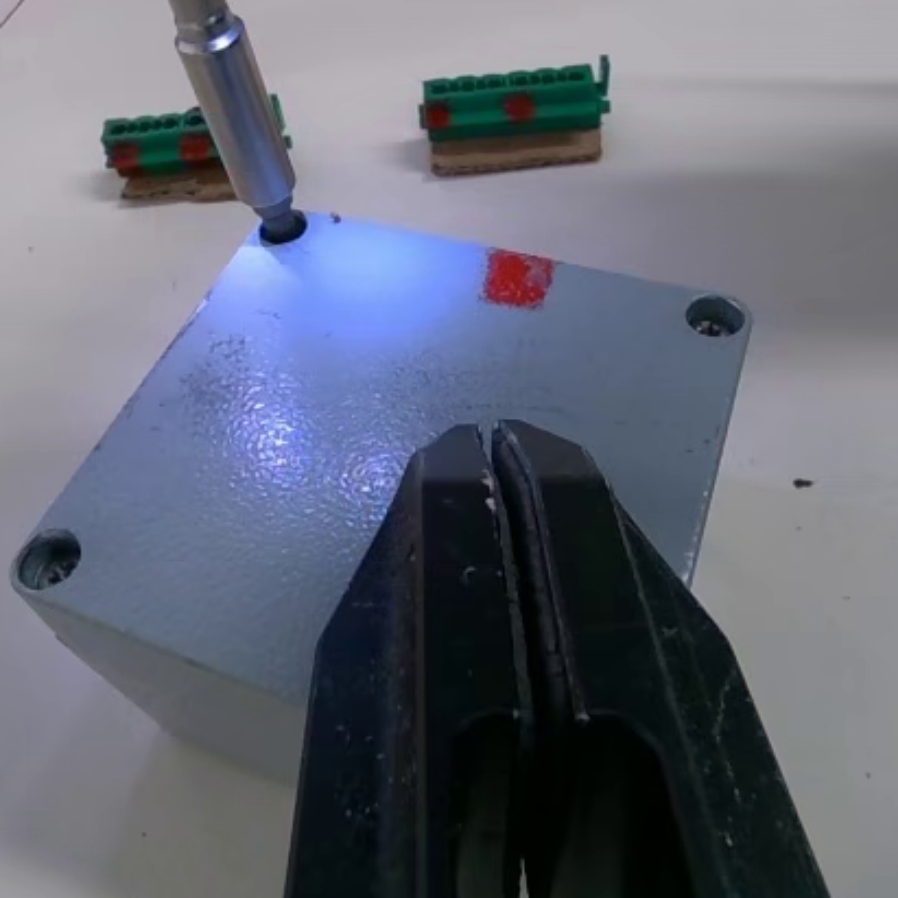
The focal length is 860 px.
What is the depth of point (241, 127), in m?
0.119
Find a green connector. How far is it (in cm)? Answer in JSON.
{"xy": [527, 101], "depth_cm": 21.7}
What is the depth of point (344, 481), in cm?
10.8
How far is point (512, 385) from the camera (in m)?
0.113
